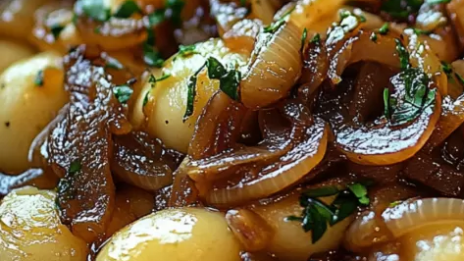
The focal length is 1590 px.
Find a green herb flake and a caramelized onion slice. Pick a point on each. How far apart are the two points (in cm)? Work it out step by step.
Green herb flake: pixel (331, 210), depth ≈ 37.6 cm
Caramelized onion slice: pixel (456, 213), depth ≈ 37.1 cm
Gap across the image ≈ 2.9 cm
Depth gap = 37.6 - 37.1 = 0.5 cm
Straight-line distance = sqrt(gap across the image^2 + depth gap^2) = sqrt(2.9^2 + 0.5^2) = 2.9 cm
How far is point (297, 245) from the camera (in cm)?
37.6
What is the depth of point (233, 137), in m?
0.39
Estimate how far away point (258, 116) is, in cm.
39.2
